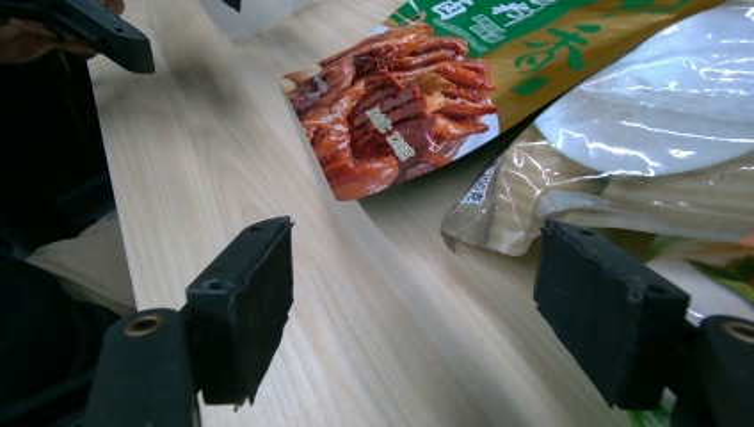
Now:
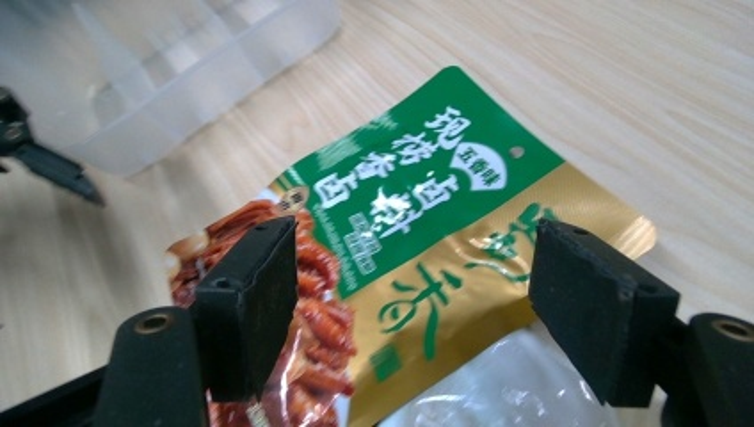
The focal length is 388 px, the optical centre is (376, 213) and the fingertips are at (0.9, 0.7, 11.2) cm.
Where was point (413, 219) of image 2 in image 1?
[535, 11]
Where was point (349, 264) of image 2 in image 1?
[477, 41]
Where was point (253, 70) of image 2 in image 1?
out of view
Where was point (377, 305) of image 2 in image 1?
[512, 57]
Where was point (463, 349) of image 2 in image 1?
[612, 55]
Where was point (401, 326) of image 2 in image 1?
[539, 67]
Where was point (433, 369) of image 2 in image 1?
[585, 71]
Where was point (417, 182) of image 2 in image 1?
out of view
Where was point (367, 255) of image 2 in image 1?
[493, 35]
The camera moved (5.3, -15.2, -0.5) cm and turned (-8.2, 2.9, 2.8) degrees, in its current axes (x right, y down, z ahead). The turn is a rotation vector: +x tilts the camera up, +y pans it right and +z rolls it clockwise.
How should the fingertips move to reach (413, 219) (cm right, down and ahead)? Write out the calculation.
Same point in image 1: (535, 11)
Lens distortion: small
With the camera's turn undone = (535, 11) rotated by (8.2, -2.9, -2.8) degrees = (514, -69)
Shift in y = -69 − 219 = -288 px
Pixels from centre = -69 − 213 = -282 px
Depth = (focal length × move down − pixels from centre × move ahead) ÷ shift = (388 × (-15.2) − (-282) × (-0.5)) ÷ (-288) = (-5897.6 − 141) ÷ (-288) = -6038.6 ÷ (-288) = 21.0 cm
Right of the camera = (x − centre x) × depth ÷ focal length = (413 − 376) × 21.0 ÷ 388 = 2.0 cm
Down from the camera = (y − centre y) × depth ÷ focal length = (219 − 213) × 21.0 ÷ 388 = 0.3 cm
Offset = (right, down, depth) − fingertips = (2.0, 0.3, 21.0) − (0.9, 0.7, 11.2) = (1.1, -0.4, 9.8) cm
Would the fingertips close on that exact spot? no
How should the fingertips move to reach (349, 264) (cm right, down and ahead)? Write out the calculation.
Same point in image 1: (477, 41)
Lens distortion: small
With the camera's turn undone = (477, 41) rotated by (8.2, -2.9, -2.8) degrees = (453, -33)
Shift in y = -33 − 264 = -297 px
Pixels from centre = -33 − 213 = -246 px
Depth = (focal length × move down − pixels from centre × move ahead) ÷ shift = (388 × (-15.2) − (-246) × (-0.5)) ÷ (-297) = (-5897.6 − 123) ÷ (-297) = -6020.6 ÷ (-297) = 20.3 cm
Right of the camera = (x − centre x) × depth ÷ focal length = (349 − 376) × 20.3 ÷ 388 = -1.4 cm
Down from the camera = (y − centre y) × depth ÷ focal length = (264 − 213) × 20.3 ÷ 388 = 2.7 cm
Offset = (right, down, depth) − fingertips = (-1.4, 2.7, 20.3) − (0.9, 0.7, 11.2) = (-2.3, 2.0, 9.1) cm
Would the fingertips close on that exact spot? no
